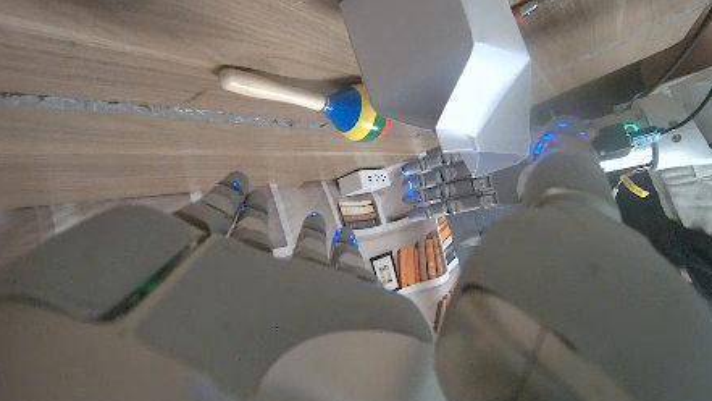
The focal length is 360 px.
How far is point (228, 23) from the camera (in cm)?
22.7
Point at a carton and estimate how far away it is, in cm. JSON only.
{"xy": [436, 31], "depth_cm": 18.5}
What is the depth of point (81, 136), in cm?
30.2
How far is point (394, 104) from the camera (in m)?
0.21
